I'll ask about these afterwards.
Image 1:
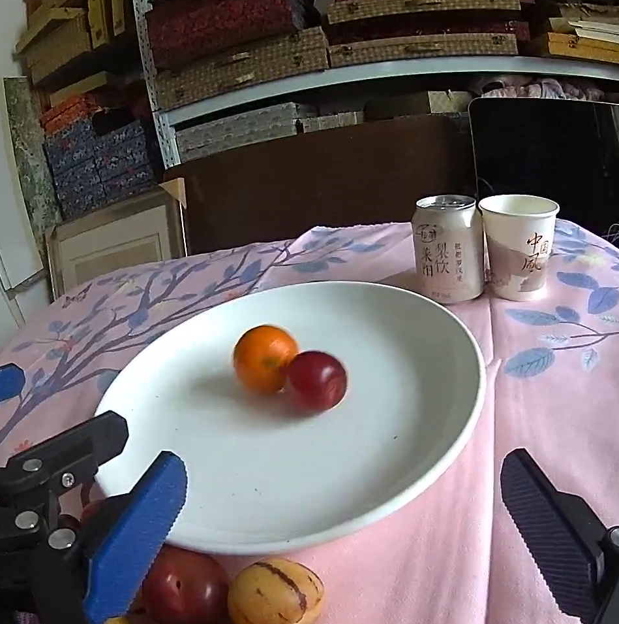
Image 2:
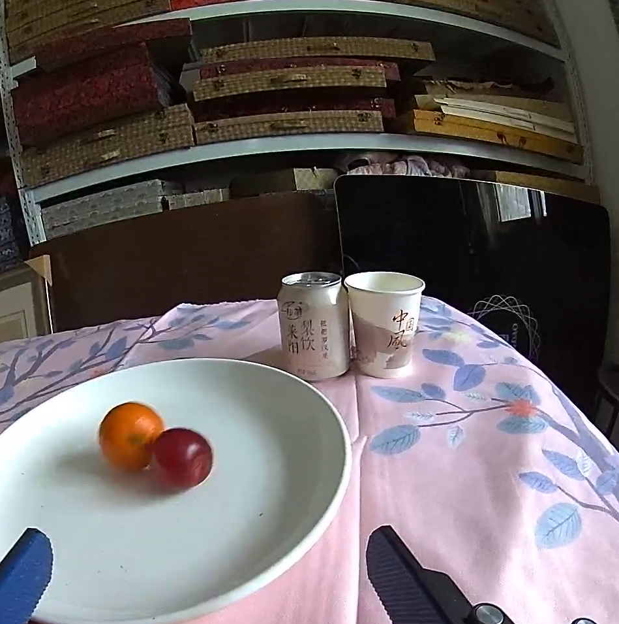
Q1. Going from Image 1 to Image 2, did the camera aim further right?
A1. yes

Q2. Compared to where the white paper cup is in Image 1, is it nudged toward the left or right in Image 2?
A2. left

